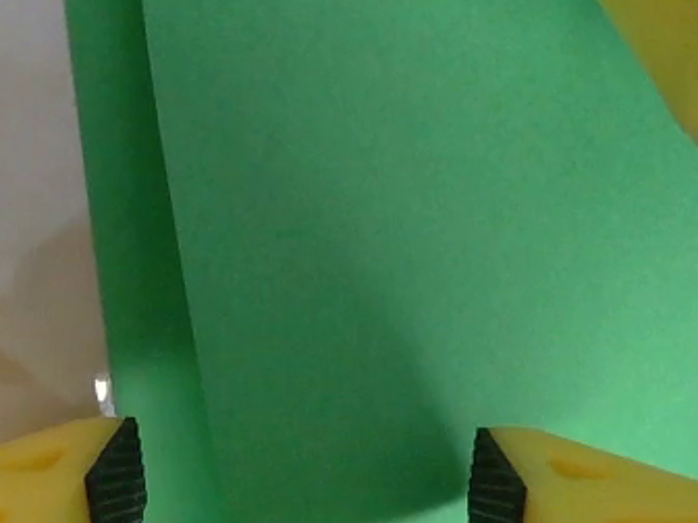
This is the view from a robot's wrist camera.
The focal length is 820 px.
The green paper seen at (451, 221) — depth? In centimetres, please. -> 9.2 centimeters.
Would a move to the left bring the gripper in line with the green paper seen at (451, 221)? Reply YES or NO. -> NO.
Which vertical adjustment, up or down in the camera picture, aims the jaws straight at the green paper seen at (451, 221)? -> Up.
